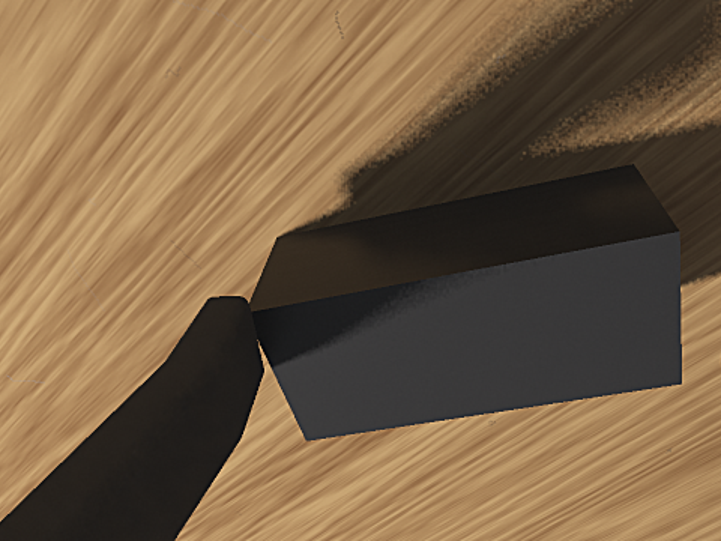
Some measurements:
Looking down the gripper's axis, how far ahead of the tips is the spot at pixel (x=398, y=149)? Reply in plain English. Depth-wise, along the approach, the spot at pixel (x=398, y=149) lies in front of the fingers by 1.2 inches.
Is the gap between the fingertips and the spot at pixel (x=595, y=540) smaller than 9 inches? Answer yes or no. Yes
distance left right from fingers to the spot at pixel (x=398, y=149)? Reply in plain English. For the fingers to line up with the spot at pixel (x=398, y=149), the hand should shift 0.8 inches left.
Distance between end-effector fingertips and the block? Reply in plain English. The Euclidean distance from the gripper fingertips to the block is 0.3 inches.
